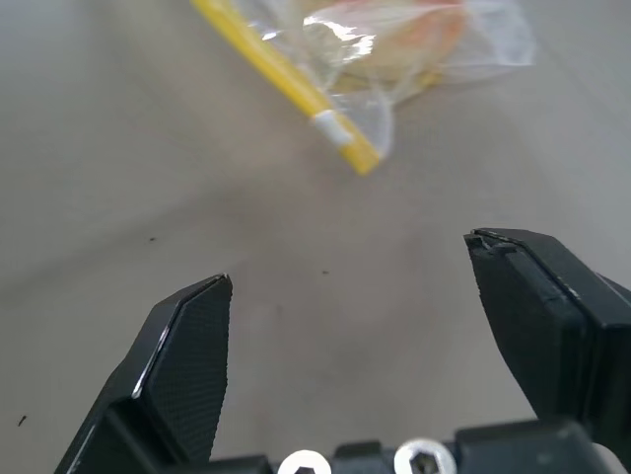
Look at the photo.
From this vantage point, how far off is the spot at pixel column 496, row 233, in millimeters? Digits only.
88
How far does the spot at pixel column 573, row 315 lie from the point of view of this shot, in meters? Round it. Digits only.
0.06
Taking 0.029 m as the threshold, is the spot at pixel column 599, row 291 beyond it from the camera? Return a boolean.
true
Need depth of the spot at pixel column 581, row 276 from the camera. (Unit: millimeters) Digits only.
66
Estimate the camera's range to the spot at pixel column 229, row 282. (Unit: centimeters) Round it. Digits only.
10
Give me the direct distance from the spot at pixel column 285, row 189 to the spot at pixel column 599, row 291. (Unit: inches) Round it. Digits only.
4
